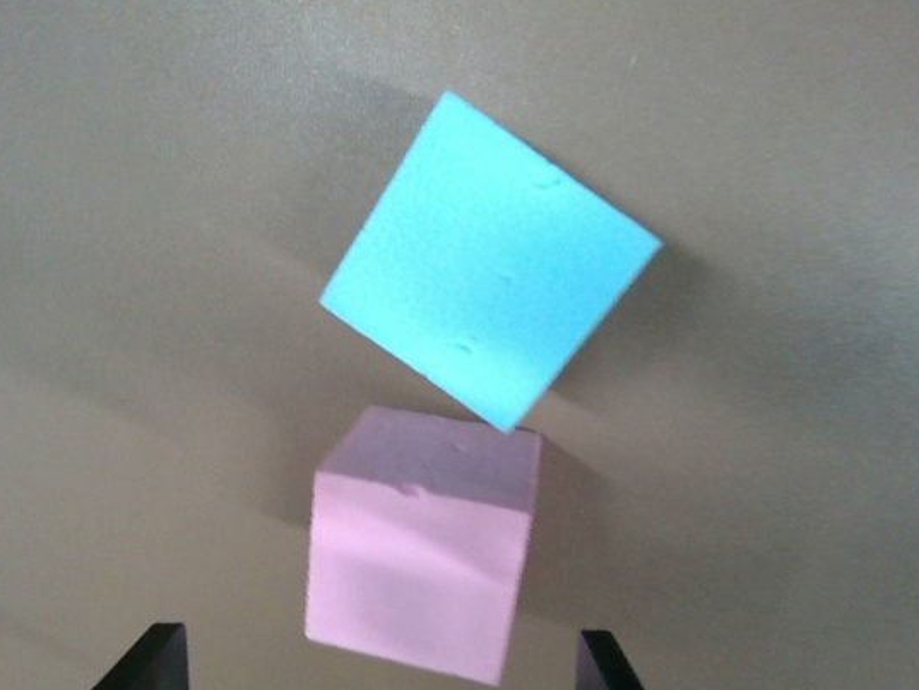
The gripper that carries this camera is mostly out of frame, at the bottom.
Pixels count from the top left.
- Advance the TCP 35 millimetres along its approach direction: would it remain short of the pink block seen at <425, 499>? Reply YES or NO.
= NO.
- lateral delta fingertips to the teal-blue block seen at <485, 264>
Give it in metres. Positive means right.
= +0.025
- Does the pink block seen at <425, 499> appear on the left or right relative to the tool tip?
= right
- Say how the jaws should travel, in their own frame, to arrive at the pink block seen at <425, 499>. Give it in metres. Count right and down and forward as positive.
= [+0.010, -0.036, +0.024]
